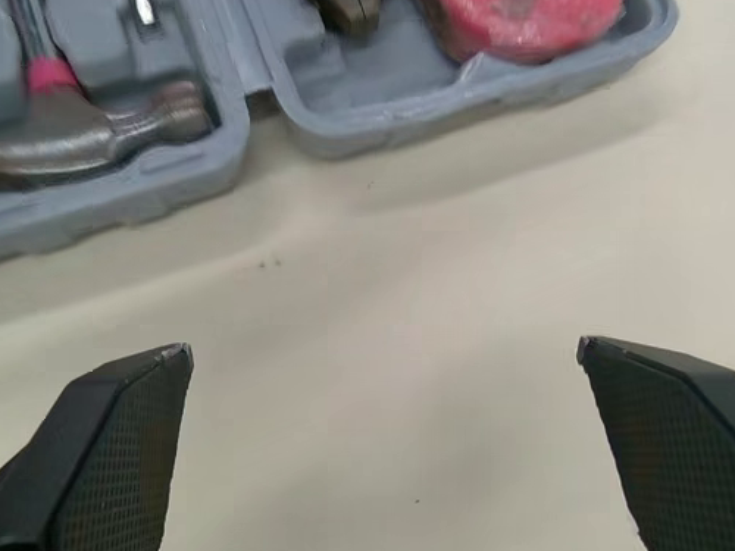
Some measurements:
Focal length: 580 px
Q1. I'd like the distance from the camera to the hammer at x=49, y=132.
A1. The depth is 146 millimeters.

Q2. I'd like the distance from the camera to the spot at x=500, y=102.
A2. The depth is 172 millimeters.

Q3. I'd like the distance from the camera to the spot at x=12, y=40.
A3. The depth is 149 millimeters.

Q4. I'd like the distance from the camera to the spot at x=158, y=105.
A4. The depth is 152 millimeters.

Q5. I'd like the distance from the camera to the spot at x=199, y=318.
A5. The depth is 156 millimeters.

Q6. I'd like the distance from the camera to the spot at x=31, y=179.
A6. The depth is 143 millimeters.

